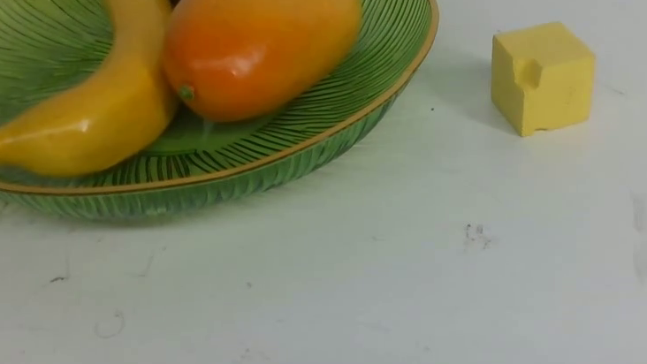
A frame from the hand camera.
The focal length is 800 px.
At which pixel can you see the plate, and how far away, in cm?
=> (4, 46), 41.3cm
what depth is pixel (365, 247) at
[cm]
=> 31.4cm.
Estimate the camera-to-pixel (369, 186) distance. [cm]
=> 34.3cm.
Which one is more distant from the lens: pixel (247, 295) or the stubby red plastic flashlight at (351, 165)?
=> Stubby red plastic flashlight not visible.
